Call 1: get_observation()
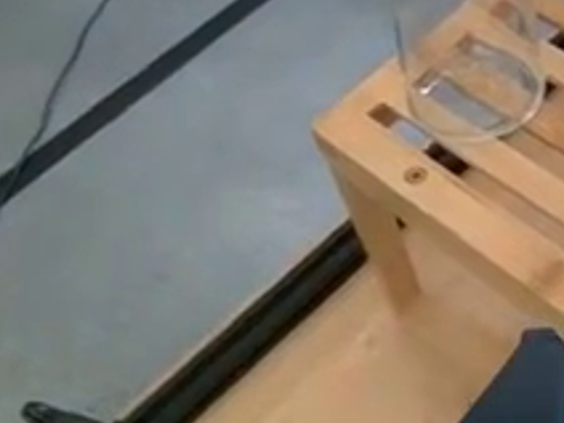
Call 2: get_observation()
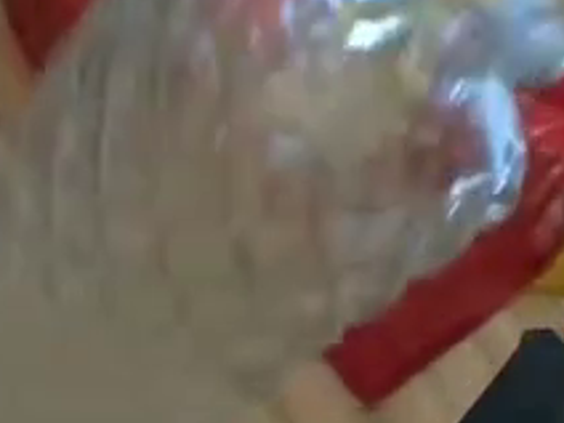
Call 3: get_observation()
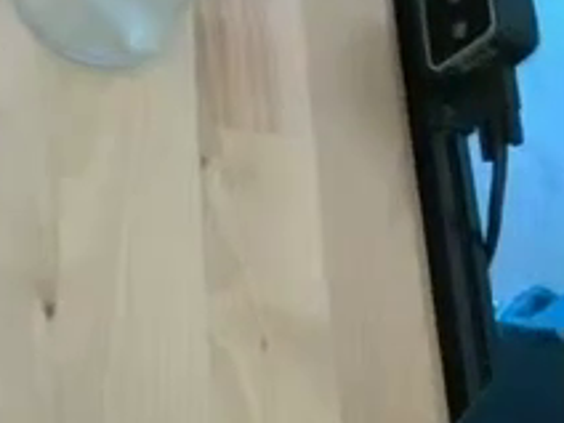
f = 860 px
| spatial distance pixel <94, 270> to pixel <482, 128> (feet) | 0.5 |
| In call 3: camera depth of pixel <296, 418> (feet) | 1.0 |
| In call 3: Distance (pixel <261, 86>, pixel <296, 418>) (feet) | 0.4 |
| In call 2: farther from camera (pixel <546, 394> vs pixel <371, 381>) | pixel <371, 381> |
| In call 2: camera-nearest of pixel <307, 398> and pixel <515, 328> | pixel <307, 398> |
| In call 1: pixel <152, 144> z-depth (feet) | 6.1 |
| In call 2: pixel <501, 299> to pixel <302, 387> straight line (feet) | 0.2 |
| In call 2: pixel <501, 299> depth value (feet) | 0.6 |
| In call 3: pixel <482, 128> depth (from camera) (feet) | 1.2 |
